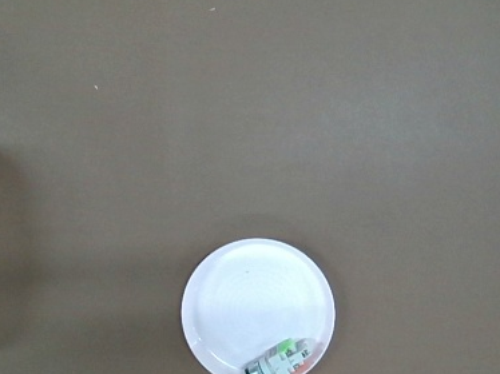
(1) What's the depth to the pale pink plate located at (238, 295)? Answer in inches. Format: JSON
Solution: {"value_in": 25.0}
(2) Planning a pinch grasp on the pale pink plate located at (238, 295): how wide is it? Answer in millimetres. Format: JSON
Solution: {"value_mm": 185}
